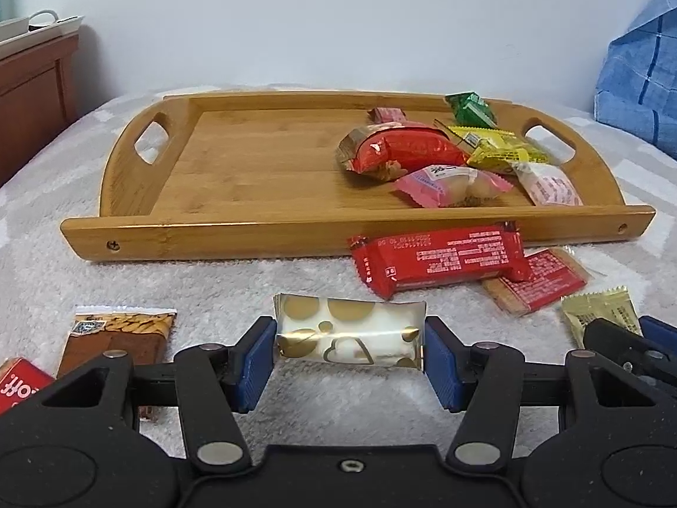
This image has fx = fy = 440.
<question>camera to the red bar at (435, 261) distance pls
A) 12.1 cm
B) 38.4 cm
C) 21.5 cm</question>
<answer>C</answer>
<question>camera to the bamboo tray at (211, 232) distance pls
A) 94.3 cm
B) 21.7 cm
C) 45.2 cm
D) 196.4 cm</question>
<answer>B</answer>
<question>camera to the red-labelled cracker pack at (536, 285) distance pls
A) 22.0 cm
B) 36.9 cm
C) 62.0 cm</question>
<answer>A</answer>
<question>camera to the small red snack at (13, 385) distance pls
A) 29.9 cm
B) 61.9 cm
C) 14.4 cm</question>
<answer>C</answer>
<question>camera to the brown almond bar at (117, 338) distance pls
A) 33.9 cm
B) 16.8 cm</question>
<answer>B</answer>
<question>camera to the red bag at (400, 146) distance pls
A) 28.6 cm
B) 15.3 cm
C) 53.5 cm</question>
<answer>A</answer>
